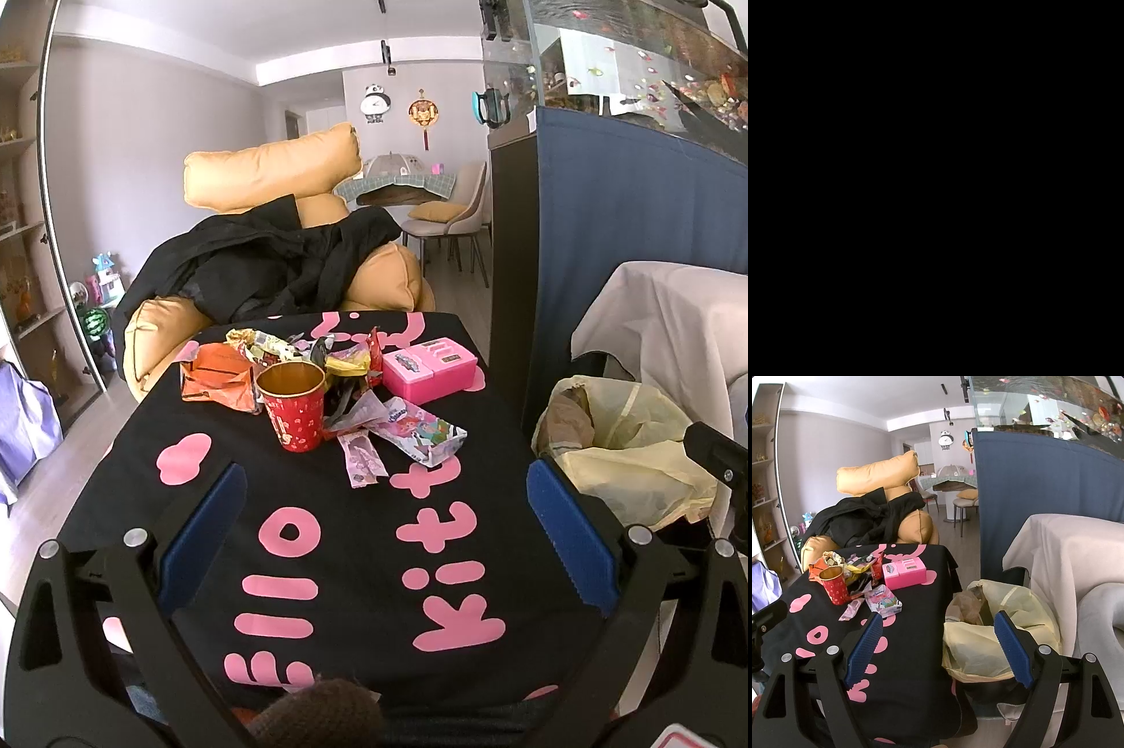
> Let me check the distance from point <506, 436> to the red paper cup at <297, 412>. Measure in cm.
23.6 cm
> How far does the camera sit from point <124, 239>? Measure in cm.
189.3 cm
> Of the red paper cup at <297, 412> and point <409, 263>, which lies nearer to the camera?
the red paper cup at <297, 412>
> How far does point <506, 436> lie from the point of view of this shot? Measure in cm.
38.5 cm
> I want to know how far point <236, 191> is from the camera. Measure in cm.
102.2 cm
> Which is further off, point <375, 86> or point <372, 297>?
point <375, 86>
> Point <249, 320> — depth? Measure in cm.
73.8 cm
> Could you tell me how far apart point <236, 191> and point <372, 297> really are? Measure in cm.
70.8 cm
